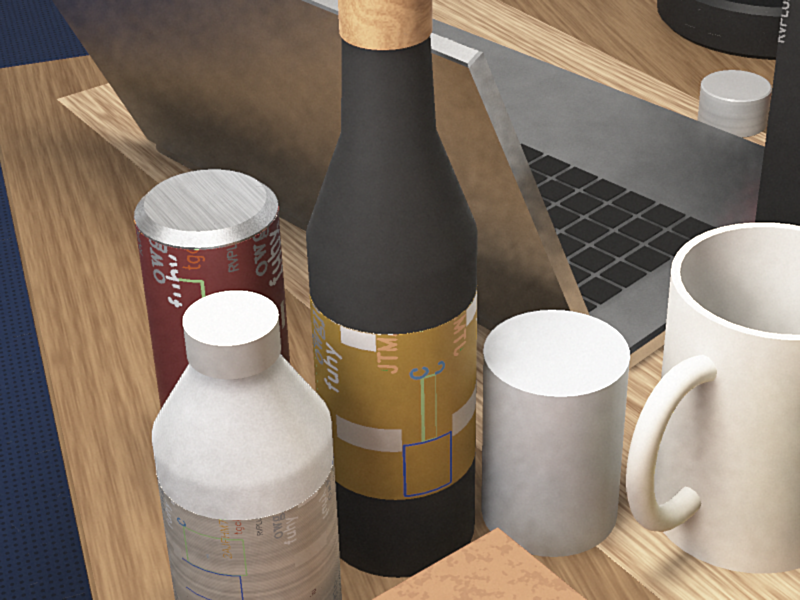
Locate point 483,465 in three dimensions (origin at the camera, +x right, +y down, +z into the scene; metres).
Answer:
(0.033, 0.065, 0.597)

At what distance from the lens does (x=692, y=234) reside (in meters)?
0.761

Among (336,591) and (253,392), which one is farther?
(336,591)

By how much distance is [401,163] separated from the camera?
49.9 centimetres

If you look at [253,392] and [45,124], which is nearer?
[253,392]

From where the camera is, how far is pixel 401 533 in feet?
1.879

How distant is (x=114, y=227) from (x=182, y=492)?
1.115 ft

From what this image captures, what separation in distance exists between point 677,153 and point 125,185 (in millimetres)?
303

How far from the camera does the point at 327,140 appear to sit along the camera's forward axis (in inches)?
26.38

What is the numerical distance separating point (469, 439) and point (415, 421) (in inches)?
1.34

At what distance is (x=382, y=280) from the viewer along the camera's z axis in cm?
50.9

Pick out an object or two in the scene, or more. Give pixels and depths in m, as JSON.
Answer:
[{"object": "bottle", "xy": [395, 303], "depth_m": 0.514}, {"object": "cylinder", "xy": [553, 430], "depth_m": 0.558}]

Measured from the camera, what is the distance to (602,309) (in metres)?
0.710

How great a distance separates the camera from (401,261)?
0.507 metres

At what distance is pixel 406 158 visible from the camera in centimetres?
49.9

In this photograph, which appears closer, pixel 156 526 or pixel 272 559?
pixel 272 559

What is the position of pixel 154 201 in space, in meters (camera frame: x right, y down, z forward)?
(-0.090, -0.036, 0.561)

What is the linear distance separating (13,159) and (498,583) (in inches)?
18.01
